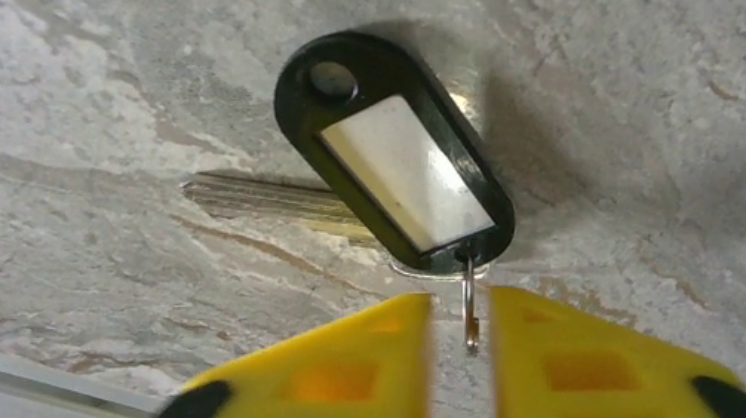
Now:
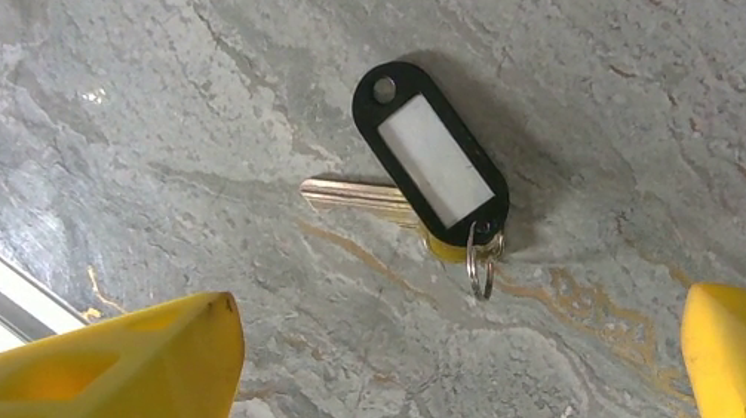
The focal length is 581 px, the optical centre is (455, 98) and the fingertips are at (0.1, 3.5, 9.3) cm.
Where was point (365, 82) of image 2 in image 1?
[299, 62]
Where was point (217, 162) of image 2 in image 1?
[7, 140]
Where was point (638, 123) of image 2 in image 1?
[713, 153]
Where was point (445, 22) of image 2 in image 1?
out of view
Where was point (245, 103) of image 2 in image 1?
[44, 60]
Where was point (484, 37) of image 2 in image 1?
[525, 16]
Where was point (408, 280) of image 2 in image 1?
[353, 281]
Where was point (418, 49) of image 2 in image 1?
[402, 17]
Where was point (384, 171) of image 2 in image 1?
[326, 176]
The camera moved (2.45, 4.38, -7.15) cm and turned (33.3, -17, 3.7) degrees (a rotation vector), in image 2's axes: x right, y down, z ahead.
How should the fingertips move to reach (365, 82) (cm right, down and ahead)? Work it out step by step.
In image 1: (299, 62)
Lens distortion: small
With the camera's turn undone = (299, 62) rotated by (-33.3, 17, -3.7) degrees = (480, 433)
Disparity in y = 433 - 82 = 351 px
Pixels from centre = 433 - 98 = 335 px
Depth = (focal length * move down - pixels from centre * move ahead) / disparity = (581 * 4.38 - 335 * (-7.15)) / 351 = (2544.78 - (-2395.25)) / 351 = 4940.03 / 351 = 14.1 cm
Right of the camera = (x - centre x) * depth / focal length = (365 - 455) * 14.1 / 581 = -2.2 cm
Down from the camera = (y - centre y) * depth / focal length = (82 - 98) * 14.1 / 581 = -0.4 cm
From the fingertips = (right, down, depth) - fingertips = (-2.2, -0.4, 14.1) - (0.1, 3.5, 9.3) = (-2.3, -3.9, 4.8) cm
Between the fingers? no
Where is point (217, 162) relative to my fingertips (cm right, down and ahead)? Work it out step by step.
In image 1: (7, 140)
Lens distortion: small
With the camera's turn undone = (7, 140) rotated by (-33.3, 17, -3.7) degrees = (184, 526)
Disparity in y = 526 - 162 = 364 px
Pixels from centre = 526 - 98 = 428 px
Depth = (focal length * move down - pixels from centre * move ahead) / disparity = (581 * 4.38 - 428 * (-7.15)) / 364 = (2544.78 - (-3060.2)) / 364 = 5604.98 / 364 = 15.4 cm
Right of the camera = (x - centre x) * depth / focal length = (217 - 455) * 15.4 / 581 = -6.3 cm
Down from the camera = (y - centre y) * depth / focal length = (162 - 98) * 15.4 / 581 = 1.7 cm
From the fingertips = (right, down, depth) - fingertips = (-6.3, 1.7, 15.4) - (0.1, 3.5, 9.3) = (-6.4, -1.8, 6.1) cm
Between the fingers? no
